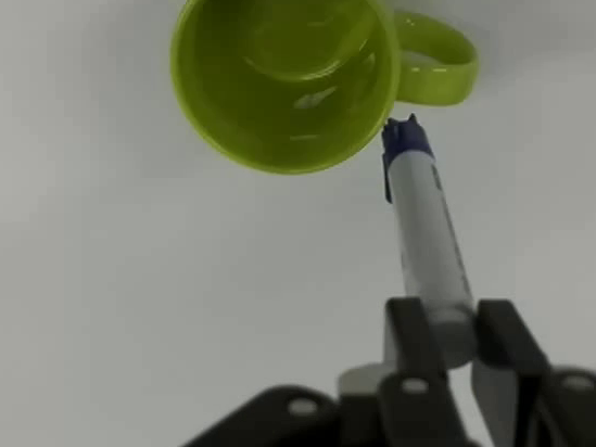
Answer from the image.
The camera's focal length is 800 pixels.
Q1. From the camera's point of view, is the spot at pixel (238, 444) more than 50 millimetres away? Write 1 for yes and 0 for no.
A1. 1

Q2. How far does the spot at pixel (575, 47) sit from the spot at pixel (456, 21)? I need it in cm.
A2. ~6.1 centimetres

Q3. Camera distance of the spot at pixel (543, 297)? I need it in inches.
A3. Close to 18.7 inches.

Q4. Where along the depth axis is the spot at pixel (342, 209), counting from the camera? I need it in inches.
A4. It's roughly 17.7 inches from the lens.

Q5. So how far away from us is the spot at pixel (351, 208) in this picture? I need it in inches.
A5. It's roughly 17.7 inches from the lens.

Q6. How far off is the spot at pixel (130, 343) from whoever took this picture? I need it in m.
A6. Somewhere near 0.507 metres.

